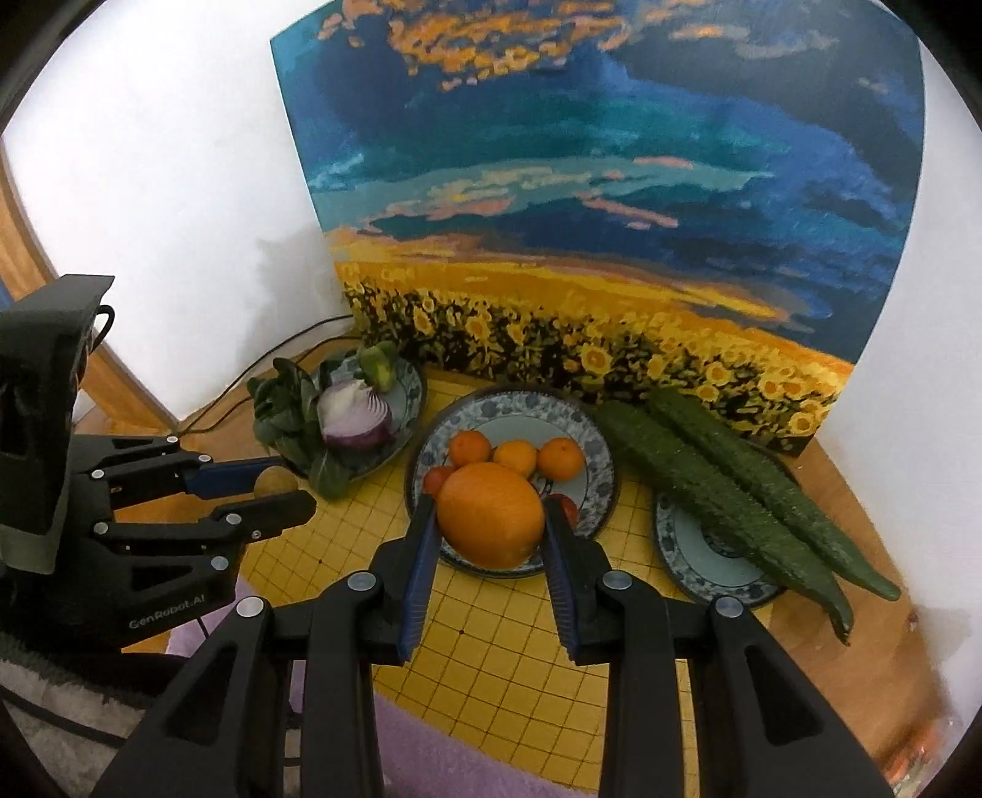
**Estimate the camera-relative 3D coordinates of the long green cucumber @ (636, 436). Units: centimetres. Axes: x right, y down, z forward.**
(10.3, 1.8, 25.8)

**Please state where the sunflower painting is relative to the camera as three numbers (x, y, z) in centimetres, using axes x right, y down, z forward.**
(6.6, -13.5, 20.9)

